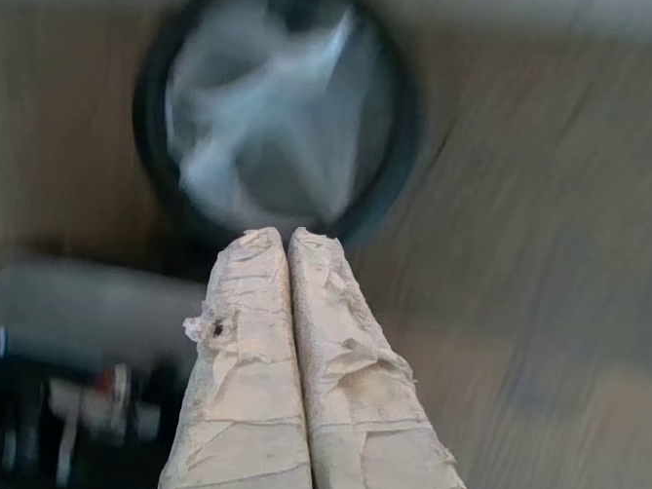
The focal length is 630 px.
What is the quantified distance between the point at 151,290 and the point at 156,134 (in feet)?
0.597

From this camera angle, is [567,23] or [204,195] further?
[567,23]

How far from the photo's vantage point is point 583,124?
731 millimetres

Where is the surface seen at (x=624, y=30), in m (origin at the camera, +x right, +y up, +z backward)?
(0.296, 0.214, -0.705)

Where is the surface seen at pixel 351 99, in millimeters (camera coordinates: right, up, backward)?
(15, 105, -479)

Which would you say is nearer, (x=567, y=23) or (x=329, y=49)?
(x=329, y=49)

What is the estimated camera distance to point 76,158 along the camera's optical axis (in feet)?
2.775

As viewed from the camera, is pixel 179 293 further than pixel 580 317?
No

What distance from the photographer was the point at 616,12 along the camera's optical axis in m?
0.703

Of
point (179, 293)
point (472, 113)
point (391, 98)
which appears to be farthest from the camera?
point (472, 113)

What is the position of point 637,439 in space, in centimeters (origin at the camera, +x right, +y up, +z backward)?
(36.1, -23.2, -78.7)

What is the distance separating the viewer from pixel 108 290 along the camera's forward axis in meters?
0.598

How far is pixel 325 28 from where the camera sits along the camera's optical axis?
463 millimetres

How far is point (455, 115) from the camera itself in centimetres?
75.2

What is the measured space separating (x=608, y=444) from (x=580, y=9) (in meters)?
0.493

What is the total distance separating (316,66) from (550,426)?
1.817 ft

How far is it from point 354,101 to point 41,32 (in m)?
0.563

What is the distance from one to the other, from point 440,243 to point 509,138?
137 millimetres

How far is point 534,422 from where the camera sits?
2.627ft

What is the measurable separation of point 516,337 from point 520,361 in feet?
0.102

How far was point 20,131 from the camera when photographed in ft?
2.806

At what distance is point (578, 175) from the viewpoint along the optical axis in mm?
738

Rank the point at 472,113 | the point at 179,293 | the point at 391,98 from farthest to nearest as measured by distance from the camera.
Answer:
1. the point at 472,113
2. the point at 179,293
3. the point at 391,98
